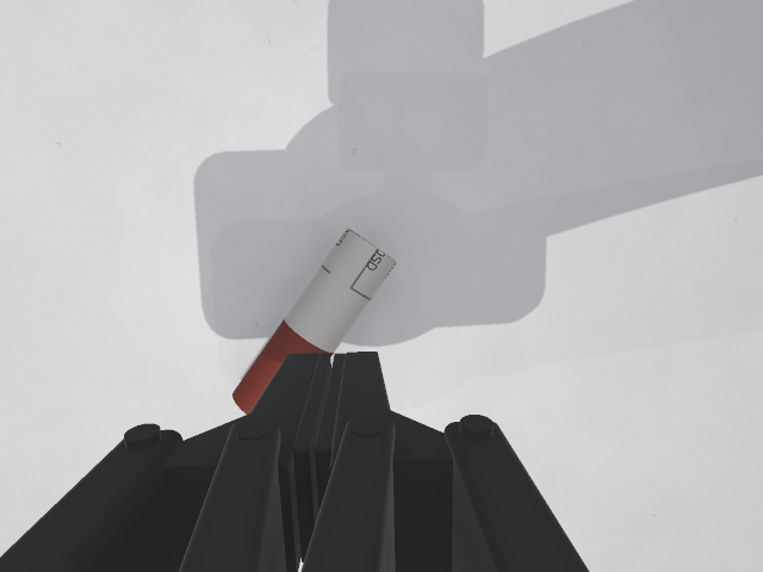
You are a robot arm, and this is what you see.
Euclidean distance to the surface at column 508, row 390 from fingertips	10.8 cm
the battery ahead of fingertips along the gripper's pointing direction	6.0 cm
the surface at column 507, row 266 left-right relation to gripper	right
gripper lateral delta to the battery	0.9 cm left
